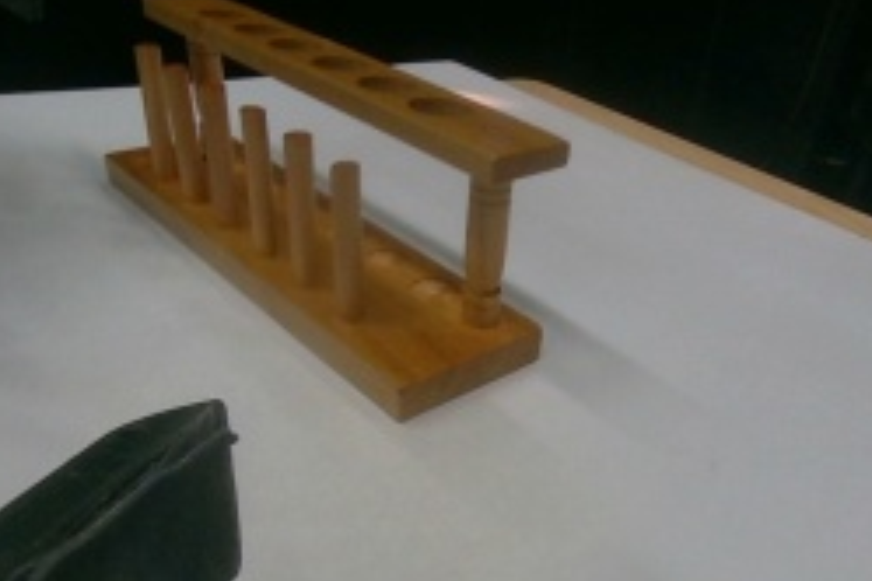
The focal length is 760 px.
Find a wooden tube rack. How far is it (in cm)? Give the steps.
Location: (411, 327)
Edge pixels: (281, 320), (387, 65)
Apparent span = √((387 - 281)² + (320 - 65)²) = 276 px
Physical span ≈ 10.4 cm
Depth = focal length × physical span / apparent span = 760 × 10.4 / 276 = 28.6 cm
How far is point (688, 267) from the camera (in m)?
0.380
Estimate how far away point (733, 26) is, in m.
1.428
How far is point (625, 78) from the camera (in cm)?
156.9
